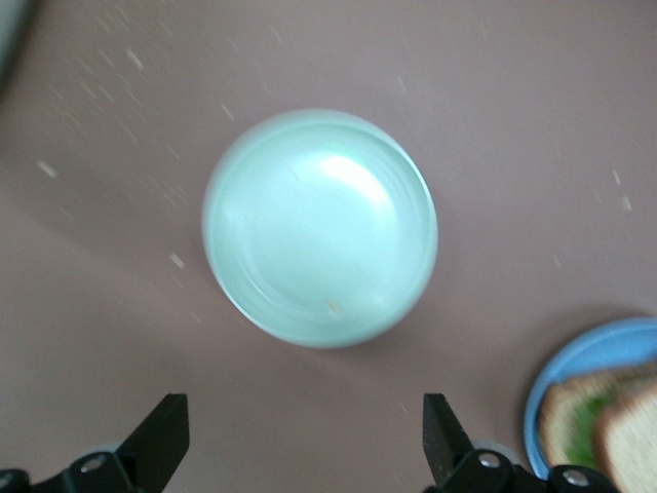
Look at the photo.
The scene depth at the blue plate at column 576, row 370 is 0.361 m.
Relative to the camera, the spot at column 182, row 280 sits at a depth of 0.384 m.
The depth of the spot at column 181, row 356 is 0.395 m.
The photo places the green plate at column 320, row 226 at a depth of 0.364 m.
